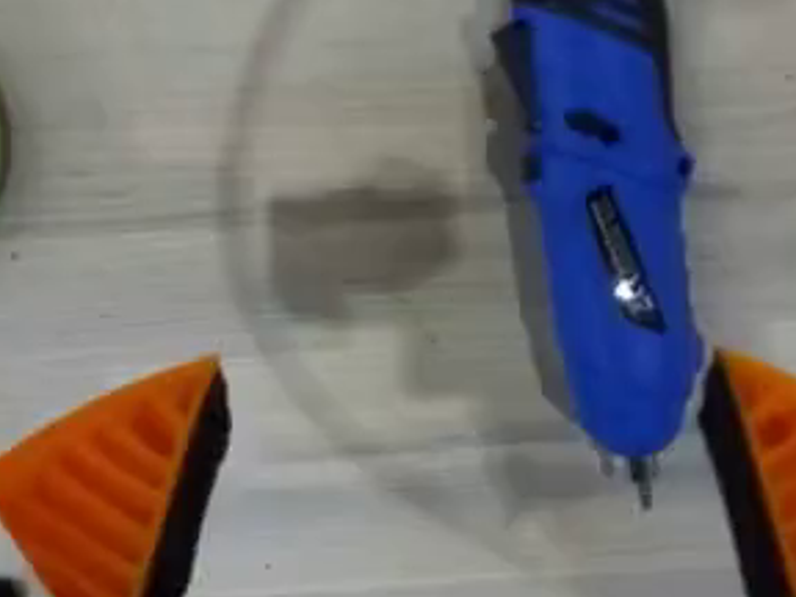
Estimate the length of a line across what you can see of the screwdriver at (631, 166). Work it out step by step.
Real span ≈ 5.3 cm
Endpoints: (526, 185), (689, 157)
Span in pixels = √((689 − 526)² + (185 − 157)²) = 165 px
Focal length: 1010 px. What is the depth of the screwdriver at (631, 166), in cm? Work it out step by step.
Distance from the camera = focal length × real span ÷ span in pixels = 1010 × 5.3 ÷ 165 = 32.4 cm
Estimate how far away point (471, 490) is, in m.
0.387
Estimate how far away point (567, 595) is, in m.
0.401
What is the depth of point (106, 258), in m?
0.355
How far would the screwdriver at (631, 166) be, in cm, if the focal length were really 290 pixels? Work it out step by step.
Distance from the camera = focal length × real span ÷ span in pixels = 290 × 5.3 ÷ 165 = 9.3 cm
